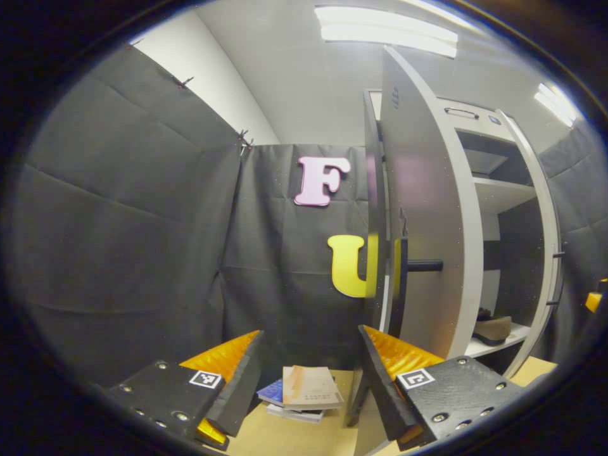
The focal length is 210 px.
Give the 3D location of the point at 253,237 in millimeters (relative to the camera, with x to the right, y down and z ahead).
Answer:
(-266, 55, 1044)

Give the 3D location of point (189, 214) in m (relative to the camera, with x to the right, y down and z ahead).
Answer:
(-0.507, -0.070, 0.790)

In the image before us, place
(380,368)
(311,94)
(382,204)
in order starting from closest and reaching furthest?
(380,368)
(382,204)
(311,94)

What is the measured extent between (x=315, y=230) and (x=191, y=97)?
1.080 m

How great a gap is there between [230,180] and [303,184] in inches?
17.01

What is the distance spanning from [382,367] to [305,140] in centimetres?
320.7

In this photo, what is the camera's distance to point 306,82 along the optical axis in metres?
1.725

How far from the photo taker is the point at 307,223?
1.064 meters

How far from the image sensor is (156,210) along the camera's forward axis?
24.51 inches

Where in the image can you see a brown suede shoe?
[492,328]

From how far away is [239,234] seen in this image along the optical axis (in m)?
1.048

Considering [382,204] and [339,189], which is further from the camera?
[339,189]

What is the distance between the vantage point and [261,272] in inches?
38.79

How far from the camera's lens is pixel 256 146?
4.111 feet

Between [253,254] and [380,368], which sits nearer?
[380,368]

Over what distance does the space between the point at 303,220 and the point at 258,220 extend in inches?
9.60

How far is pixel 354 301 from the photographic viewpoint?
0.915m

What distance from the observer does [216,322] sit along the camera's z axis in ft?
2.720
